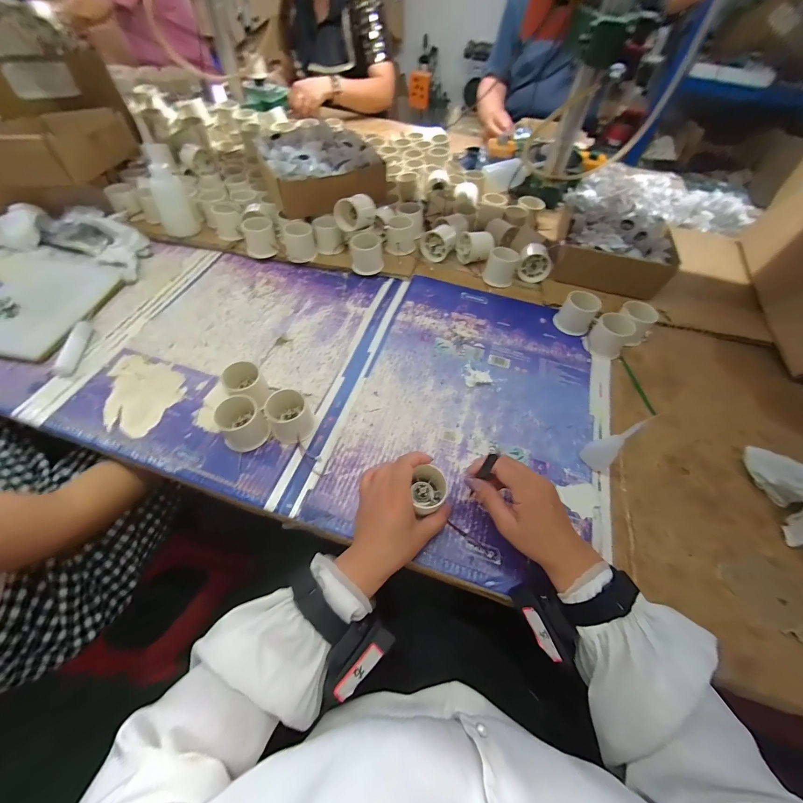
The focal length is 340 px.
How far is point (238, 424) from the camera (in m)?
0.410
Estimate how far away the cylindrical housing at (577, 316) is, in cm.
56.8
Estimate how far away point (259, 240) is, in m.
0.608
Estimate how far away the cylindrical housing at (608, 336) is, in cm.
52.5
